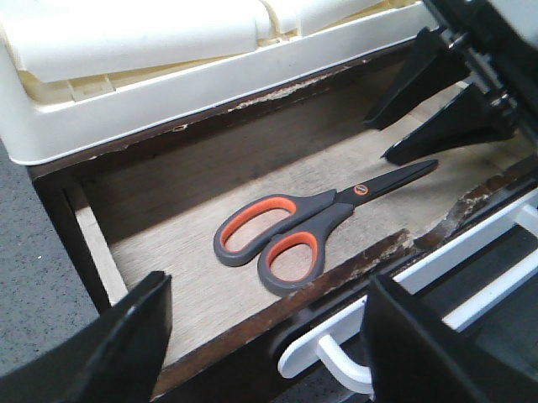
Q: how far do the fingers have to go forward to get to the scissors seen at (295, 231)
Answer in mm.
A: 165
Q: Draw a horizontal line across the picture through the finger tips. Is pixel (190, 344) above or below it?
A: Below
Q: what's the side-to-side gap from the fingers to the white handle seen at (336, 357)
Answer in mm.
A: 31 to the right
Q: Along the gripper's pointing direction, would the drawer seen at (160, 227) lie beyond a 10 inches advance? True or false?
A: False
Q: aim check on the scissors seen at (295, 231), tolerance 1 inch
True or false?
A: False
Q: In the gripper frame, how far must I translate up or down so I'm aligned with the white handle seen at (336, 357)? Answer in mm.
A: 66 down
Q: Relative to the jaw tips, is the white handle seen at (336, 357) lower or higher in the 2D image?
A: Lower
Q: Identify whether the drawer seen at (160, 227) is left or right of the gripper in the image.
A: left
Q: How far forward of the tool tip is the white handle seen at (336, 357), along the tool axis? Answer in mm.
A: 50
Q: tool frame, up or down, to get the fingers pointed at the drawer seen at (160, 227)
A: down
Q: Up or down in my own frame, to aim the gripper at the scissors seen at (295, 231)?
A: down
